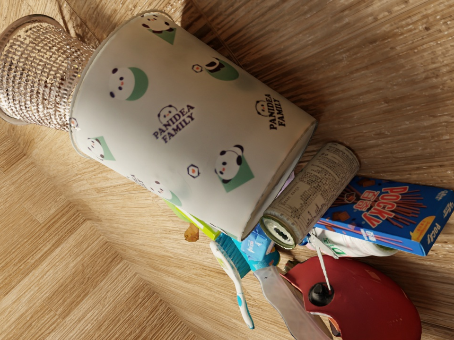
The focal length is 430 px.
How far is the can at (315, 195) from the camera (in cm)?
55.3
